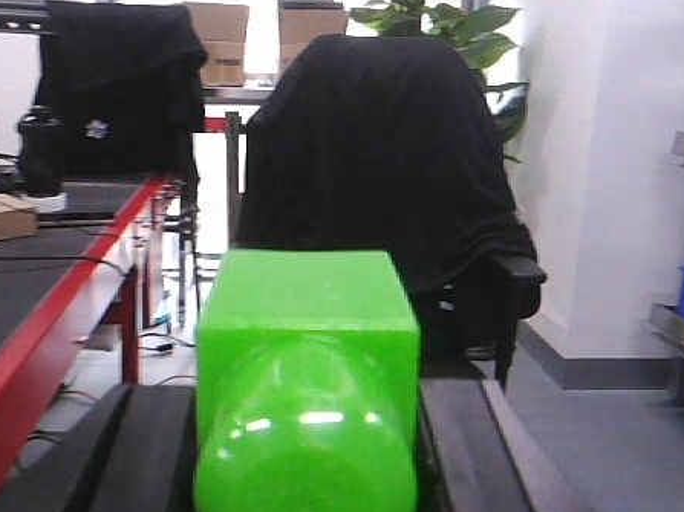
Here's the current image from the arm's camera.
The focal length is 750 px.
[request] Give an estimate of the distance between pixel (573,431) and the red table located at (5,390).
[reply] approximately 1.895 m
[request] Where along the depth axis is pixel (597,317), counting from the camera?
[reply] approximately 2.489 m
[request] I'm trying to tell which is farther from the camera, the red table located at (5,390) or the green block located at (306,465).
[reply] the red table
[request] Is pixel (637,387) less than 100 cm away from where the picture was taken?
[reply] no
